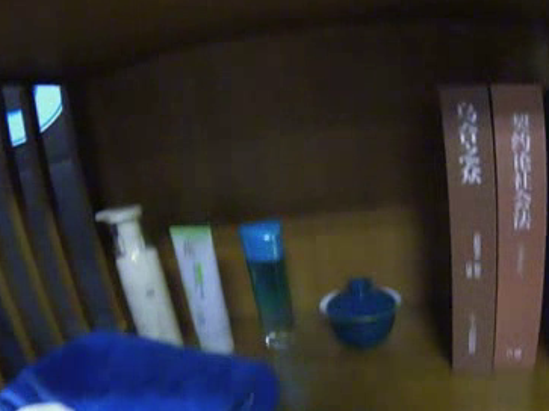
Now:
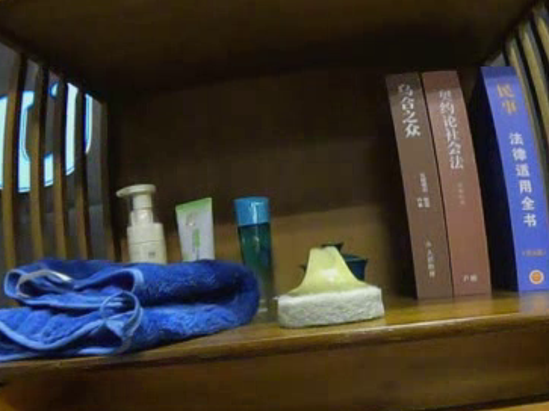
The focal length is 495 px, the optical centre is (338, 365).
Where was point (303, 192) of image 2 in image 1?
[323, 187]
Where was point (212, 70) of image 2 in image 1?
[196, 36]
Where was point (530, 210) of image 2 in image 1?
out of view
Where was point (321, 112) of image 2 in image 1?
[345, 85]
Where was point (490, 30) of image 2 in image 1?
out of view
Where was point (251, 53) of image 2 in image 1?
[246, 17]
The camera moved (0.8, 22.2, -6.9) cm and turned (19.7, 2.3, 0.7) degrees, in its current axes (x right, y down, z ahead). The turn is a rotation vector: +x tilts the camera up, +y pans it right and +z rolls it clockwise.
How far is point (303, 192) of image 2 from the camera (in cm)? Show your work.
Match in image 1: (323, 187)
Lens distortion: too large to triangulate
Estimated depth ≈ 60.0 cm
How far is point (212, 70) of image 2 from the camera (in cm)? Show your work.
Match in image 1: (196, 36)
Lens distortion: too large to triangulate
Estimated depth ≈ 52.2 cm
